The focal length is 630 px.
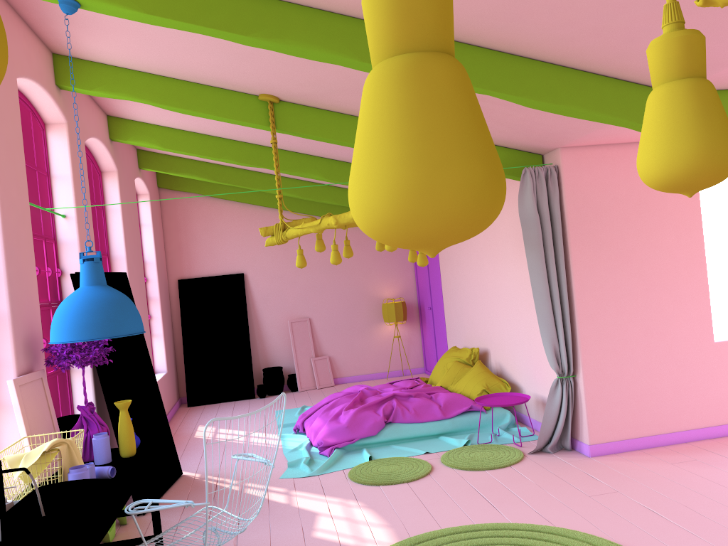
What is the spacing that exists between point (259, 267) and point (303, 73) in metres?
6.67

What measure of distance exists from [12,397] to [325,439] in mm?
3691

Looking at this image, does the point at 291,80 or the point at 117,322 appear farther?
the point at 291,80

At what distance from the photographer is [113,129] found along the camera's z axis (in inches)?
296

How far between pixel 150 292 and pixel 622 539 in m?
7.99

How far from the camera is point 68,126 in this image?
5.82 m

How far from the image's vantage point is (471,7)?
11.7ft

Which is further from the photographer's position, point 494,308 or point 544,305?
point 494,308

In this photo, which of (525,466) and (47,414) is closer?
(47,414)

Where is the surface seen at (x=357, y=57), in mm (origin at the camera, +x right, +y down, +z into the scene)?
(-37, -1383, 3910)

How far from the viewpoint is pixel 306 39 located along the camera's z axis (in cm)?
386

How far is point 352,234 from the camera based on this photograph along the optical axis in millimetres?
11701

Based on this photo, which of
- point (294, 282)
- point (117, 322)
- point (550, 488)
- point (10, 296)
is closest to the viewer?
point (117, 322)

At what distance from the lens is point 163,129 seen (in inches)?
300

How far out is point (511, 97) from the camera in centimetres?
411

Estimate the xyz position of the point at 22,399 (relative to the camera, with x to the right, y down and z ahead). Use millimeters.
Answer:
(-2166, 754, 3998)

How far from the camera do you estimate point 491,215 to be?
385mm

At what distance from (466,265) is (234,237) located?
4.51 metres

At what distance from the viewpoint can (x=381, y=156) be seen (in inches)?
14.6

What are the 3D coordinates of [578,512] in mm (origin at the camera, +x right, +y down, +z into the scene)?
(1588, 1724, 4672)

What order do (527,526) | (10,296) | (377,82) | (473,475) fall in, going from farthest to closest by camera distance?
(473,475) → (527,526) → (10,296) → (377,82)

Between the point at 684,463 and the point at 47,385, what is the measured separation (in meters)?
5.19

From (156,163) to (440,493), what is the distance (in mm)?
6507
